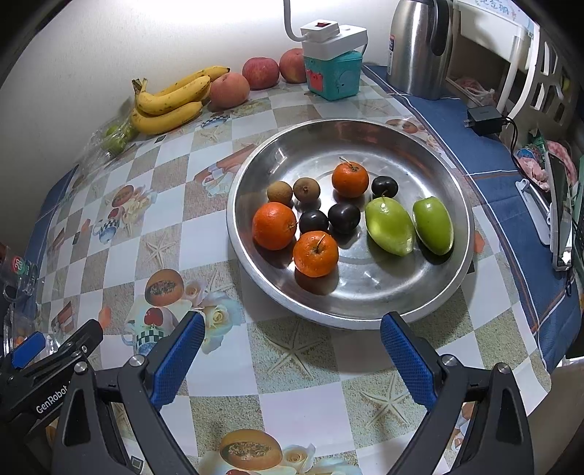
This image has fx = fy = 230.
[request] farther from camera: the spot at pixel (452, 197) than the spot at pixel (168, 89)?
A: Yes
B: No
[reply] B: No
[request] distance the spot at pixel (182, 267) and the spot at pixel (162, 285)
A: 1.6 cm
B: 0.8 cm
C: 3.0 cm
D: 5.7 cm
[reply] C: 3.0 cm
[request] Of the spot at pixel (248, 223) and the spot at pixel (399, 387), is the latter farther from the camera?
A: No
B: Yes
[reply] A: No
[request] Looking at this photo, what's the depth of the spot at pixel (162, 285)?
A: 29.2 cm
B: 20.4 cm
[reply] B: 20.4 cm
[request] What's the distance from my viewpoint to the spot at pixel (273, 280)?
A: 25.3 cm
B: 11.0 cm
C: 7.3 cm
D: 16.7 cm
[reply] D: 16.7 cm
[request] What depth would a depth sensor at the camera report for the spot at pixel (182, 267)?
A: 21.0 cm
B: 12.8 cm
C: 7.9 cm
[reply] A: 21.0 cm
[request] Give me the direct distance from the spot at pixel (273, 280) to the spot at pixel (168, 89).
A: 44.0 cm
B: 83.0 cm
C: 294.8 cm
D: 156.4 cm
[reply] A: 44.0 cm
